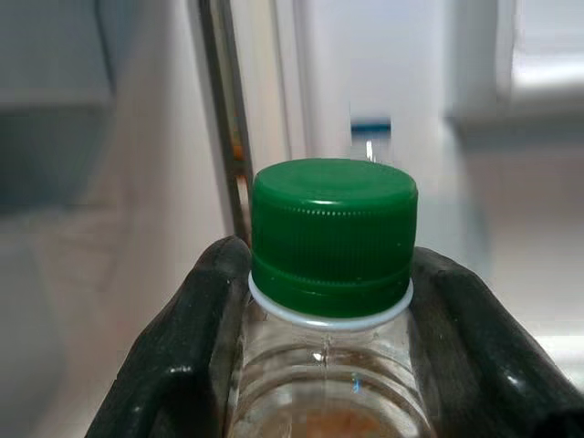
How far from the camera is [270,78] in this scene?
11.57 inches

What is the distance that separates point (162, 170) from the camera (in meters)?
0.36

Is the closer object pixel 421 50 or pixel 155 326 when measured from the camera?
pixel 155 326

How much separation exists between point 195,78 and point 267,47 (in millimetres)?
74

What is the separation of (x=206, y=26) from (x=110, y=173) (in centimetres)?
17.7

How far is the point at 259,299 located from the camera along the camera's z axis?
68 millimetres

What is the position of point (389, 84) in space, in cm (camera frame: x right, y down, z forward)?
(7.9, -11.2, 30.8)

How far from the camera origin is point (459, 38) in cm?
28.3

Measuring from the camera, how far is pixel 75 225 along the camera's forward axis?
401 mm

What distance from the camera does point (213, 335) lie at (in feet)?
0.19

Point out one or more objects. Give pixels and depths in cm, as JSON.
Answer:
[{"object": "green cap", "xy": [334, 229], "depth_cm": 5.8}]

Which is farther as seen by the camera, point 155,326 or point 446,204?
point 446,204

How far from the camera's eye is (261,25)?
287mm

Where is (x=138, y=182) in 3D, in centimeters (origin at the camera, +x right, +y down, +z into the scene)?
(-15.7, -3.6, 37.2)

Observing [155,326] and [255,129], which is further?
[255,129]

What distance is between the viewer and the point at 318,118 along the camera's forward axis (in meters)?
0.31

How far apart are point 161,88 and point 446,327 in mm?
337

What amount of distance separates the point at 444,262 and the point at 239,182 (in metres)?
0.29
